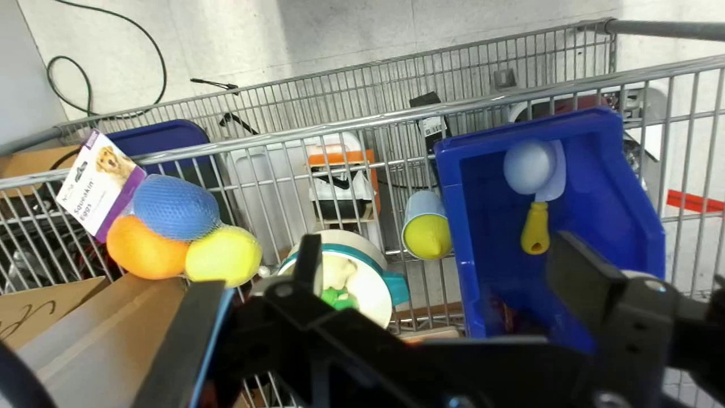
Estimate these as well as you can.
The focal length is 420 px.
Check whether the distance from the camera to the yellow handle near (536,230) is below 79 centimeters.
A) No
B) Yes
B) Yes
